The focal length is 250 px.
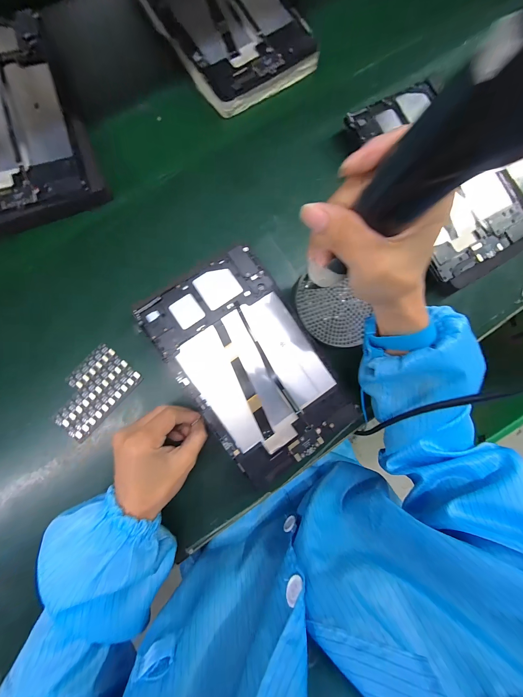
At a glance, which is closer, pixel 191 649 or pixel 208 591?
pixel 191 649

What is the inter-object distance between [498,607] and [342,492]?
6.48 inches

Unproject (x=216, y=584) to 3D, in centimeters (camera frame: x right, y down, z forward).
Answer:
(-4.5, 23.7, 25.2)

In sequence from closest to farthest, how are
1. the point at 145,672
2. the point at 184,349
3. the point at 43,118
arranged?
the point at 145,672 → the point at 43,118 → the point at 184,349

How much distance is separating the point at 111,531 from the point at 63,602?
2.05 inches

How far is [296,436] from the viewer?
0.28 metres

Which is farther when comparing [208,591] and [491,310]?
[491,310]

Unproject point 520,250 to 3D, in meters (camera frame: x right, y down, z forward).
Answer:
(0.335, -0.126, 0.324)

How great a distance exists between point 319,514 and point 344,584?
87mm

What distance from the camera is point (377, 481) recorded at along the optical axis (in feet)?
1.11

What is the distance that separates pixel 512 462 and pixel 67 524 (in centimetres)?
40.2

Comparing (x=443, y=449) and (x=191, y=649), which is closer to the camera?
(x=191, y=649)

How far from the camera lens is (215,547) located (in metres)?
0.31

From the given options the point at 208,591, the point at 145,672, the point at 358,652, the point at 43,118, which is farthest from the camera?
the point at 43,118

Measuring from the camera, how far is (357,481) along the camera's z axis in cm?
34.3

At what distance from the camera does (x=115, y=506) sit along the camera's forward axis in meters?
0.23

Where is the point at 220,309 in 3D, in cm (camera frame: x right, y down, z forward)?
(-4.7, -4.5, 28.7)

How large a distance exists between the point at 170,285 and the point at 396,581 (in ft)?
1.13

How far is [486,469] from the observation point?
0.757ft

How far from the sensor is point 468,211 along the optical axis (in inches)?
12.45

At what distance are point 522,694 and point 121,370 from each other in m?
0.38

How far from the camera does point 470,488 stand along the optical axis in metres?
0.24

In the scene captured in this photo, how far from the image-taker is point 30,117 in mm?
294
